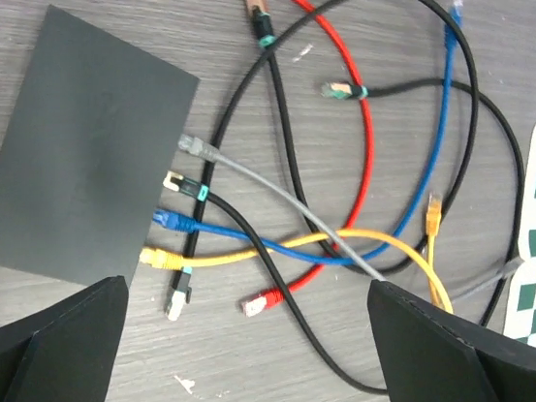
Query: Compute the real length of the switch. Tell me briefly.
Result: Looks like 6.2 in.
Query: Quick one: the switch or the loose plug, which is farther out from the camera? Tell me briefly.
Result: My answer is the loose plug.
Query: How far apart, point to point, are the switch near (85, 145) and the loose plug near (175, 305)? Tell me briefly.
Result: Just about 5.3 in.
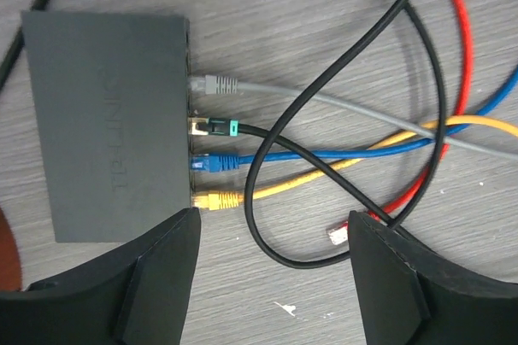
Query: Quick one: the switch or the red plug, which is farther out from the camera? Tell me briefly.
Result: My answer is the red plug.
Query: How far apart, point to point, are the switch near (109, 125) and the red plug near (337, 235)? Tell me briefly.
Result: Just about 7.5 in.
